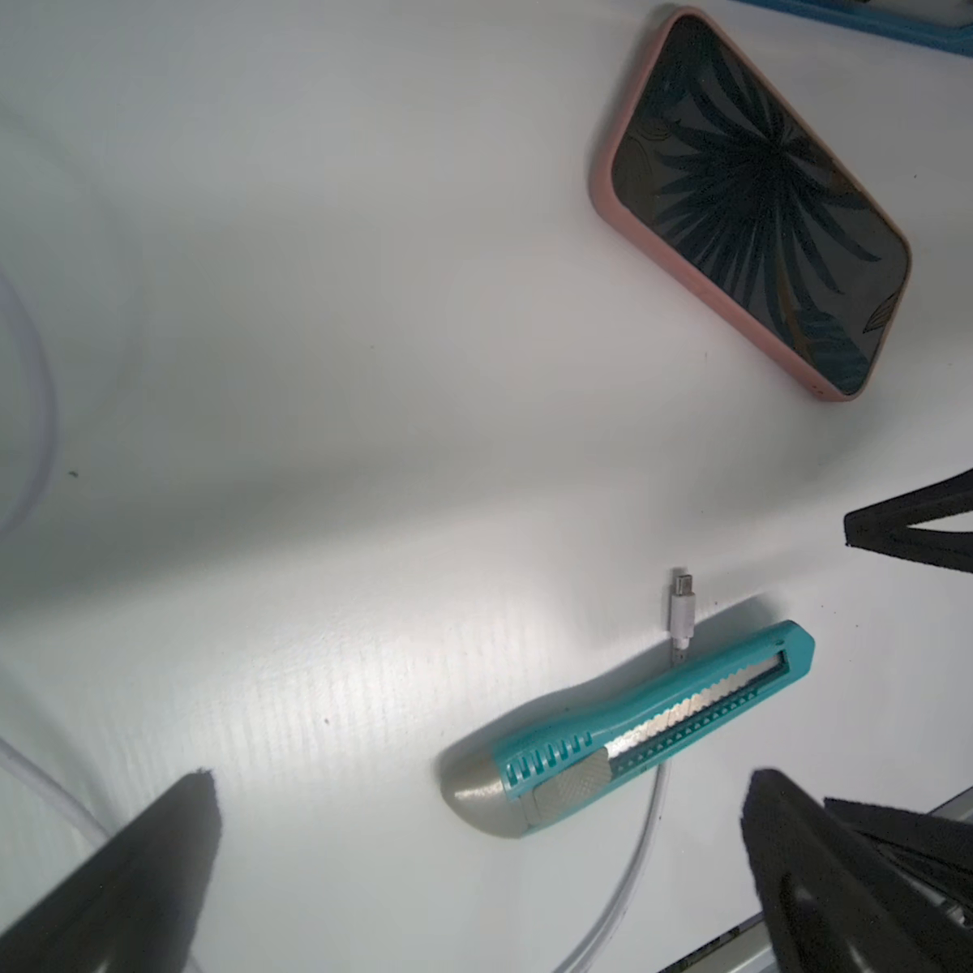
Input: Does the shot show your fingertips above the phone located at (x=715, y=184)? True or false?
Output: false
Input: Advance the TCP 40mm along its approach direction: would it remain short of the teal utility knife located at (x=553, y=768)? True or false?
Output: true
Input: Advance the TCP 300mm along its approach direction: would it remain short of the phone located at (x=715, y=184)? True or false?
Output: false
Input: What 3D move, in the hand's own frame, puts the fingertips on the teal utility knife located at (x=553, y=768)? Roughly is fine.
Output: right: 3cm, down: 8cm, forward: 7cm
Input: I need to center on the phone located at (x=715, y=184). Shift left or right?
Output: right
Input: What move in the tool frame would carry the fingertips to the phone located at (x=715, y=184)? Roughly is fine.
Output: right: 9cm, up: 9cm, forward: 16cm
